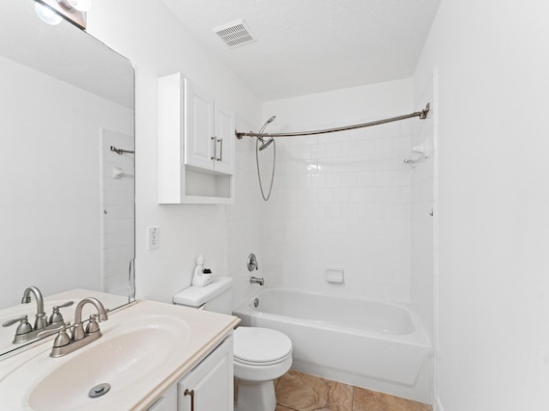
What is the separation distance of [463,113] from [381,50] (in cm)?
110

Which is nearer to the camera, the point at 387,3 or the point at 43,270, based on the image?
the point at 43,270

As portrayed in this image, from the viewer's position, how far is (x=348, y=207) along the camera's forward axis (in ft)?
8.22

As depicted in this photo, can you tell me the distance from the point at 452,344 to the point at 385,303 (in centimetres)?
110

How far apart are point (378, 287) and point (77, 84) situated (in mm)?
2628

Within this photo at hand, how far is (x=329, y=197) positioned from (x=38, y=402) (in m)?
2.35

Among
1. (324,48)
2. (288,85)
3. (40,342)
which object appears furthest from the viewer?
(288,85)

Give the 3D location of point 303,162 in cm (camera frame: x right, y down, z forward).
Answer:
(31, -47, 269)

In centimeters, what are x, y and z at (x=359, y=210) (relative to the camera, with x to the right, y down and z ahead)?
(84, 5, 247)

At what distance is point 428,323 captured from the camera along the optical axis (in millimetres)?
1721

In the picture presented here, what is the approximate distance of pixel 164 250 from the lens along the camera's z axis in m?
1.45

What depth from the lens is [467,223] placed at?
1089 mm

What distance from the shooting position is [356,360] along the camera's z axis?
1758mm

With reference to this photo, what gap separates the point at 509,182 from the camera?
2.53 ft

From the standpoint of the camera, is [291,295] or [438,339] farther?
[291,295]

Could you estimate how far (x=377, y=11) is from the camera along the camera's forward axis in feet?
4.97

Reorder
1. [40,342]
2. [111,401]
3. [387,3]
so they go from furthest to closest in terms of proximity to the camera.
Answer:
[387,3], [40,342], [111,401]

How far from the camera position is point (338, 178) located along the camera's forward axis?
8.34 feet

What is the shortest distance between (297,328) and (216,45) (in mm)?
2224

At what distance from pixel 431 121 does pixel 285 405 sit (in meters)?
2.12

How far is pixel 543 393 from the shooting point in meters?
0.62

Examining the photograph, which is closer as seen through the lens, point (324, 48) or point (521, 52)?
point (521, 52)

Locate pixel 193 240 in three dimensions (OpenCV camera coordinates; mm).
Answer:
(-562, 246, 1701)
